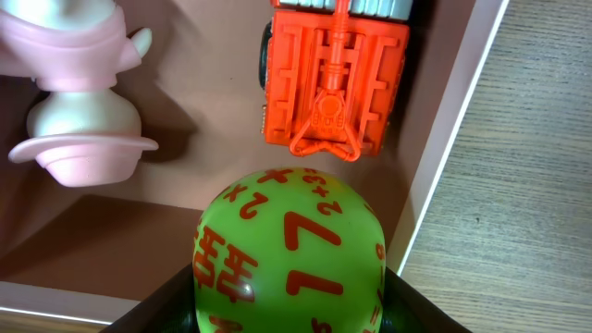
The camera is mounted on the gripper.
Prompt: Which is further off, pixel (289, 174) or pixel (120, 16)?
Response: pixel (120, 16)

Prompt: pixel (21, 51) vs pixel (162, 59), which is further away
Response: pixel (162, 59)

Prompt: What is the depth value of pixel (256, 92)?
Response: approx. 17.4 centimetres

